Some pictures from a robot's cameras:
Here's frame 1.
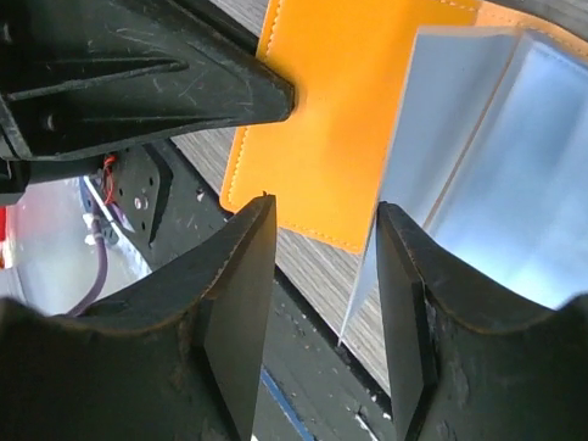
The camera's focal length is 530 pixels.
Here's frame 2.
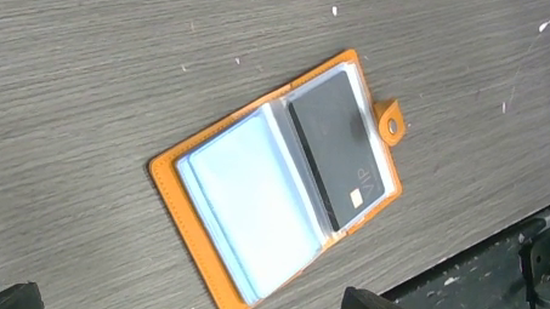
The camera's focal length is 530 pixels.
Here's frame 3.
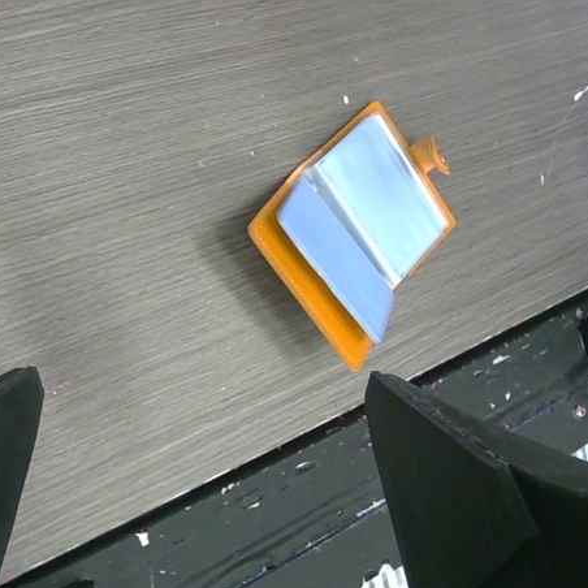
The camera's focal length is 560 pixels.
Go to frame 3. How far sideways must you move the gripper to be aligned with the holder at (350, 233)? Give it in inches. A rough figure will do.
4 inches to the right

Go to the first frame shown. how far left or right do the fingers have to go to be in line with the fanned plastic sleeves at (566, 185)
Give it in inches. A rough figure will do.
3 inches to the right

